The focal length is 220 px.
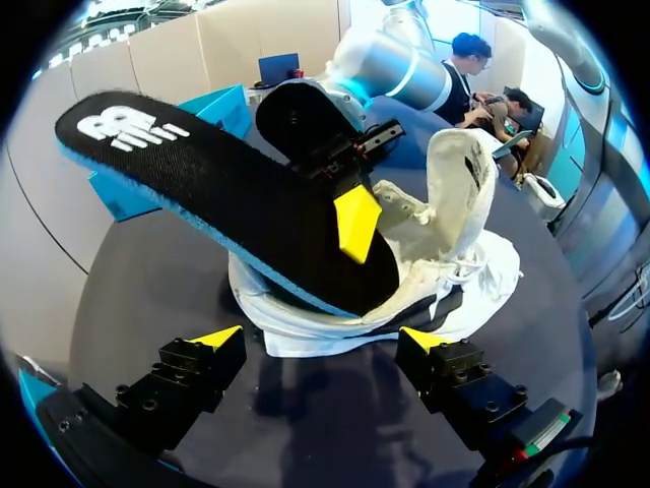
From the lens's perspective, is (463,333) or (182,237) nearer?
(463,333)

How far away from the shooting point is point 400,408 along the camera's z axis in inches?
5.61

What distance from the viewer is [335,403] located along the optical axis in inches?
5.96

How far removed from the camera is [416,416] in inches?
5.31

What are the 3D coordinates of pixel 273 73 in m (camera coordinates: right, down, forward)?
(-0.357, -1.268, 1.143)

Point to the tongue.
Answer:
(457, 173)

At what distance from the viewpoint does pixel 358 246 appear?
0.372ft

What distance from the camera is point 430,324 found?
5.71 inches

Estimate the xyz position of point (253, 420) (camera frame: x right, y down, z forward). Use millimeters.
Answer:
(-63, 155, 140)

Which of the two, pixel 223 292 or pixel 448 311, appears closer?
pixel 448 311

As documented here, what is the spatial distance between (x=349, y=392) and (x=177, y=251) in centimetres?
28.6

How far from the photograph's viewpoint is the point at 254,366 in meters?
0.174

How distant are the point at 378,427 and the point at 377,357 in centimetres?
6.9

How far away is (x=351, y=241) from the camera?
0.111 metres

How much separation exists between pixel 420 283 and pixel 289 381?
14.1 cm

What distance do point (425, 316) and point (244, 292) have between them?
12.6 centimetres

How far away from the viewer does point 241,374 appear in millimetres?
168

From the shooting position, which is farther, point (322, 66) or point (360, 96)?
point (322, 66)
